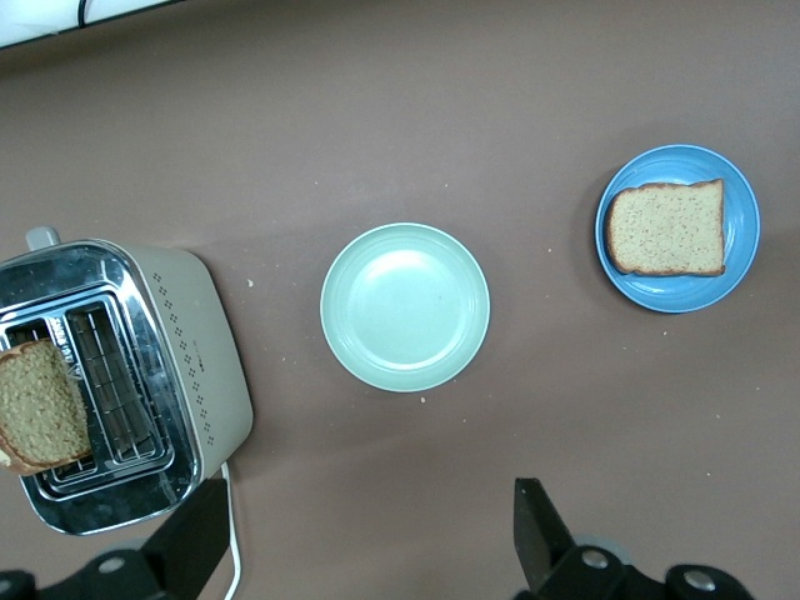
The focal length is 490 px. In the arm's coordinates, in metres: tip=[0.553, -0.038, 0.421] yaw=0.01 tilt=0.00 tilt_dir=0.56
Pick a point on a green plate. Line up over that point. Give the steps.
Green plate: at (404, 305)
Spot straight below the gripper: (395, 326)
Offset right in the picture: about 0.012 m
Offset up in the picture: about 0.025 m
Picture right, in the arm's axes = (cos(yaw), sin(yaw)) = (cos(0.01), sin(0.01)) = (1.000, 0.010)
Picture up, in the arm's axes = (-sin(yaw), cos(yaw)) = (-0.010, 1.000)
Move = offset right * picture right + offset up * picture up = 0.012 * (1.000, 0.010) + 0.025 * (-0.010, 1.000) = (0.012, 0.025) m
Target = tip + move = (0.553, -0.038) + (0.012, 0.025) = (0.565, -0.013) m
Distance to move = sqrt(0.012^2 + 0.025^2) = 0.028 m
Already lined up (within 0.02 m)? 0.028 >= 0.02, so no
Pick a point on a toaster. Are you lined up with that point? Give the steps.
Toaster: at (134, 319)
Spot straight below the gripper: (395, 326)
Offset right in the picture: about -0.217 m
Offset up in the picture: about 0.034 m
Picture right, in the arm's axes = (cos(yaw), sin(yaw)) = (cos(0.01), sin(0.01)) = (1.000, 0.010)
Picture up, in the arm's axes = (-sin(yaw), cos(yaw)) = (-0.010, 1.000)
Move = offset right * picture right + offset up * picture up = -0.217 * (1.000, 0.010) + 0.034 * (-0.010, 1.000) = (-0.217, 0.032) m
Target = tip + move = (0.553, -0.038) + (-0.217, 0.032) = (0.336, -0.006) m
Distance to move = sqrt((-0.217)^2 + 0.032^2) = 0.219 m
Lined up (within 0.02 m)? 0.219 >= 0.02, so no
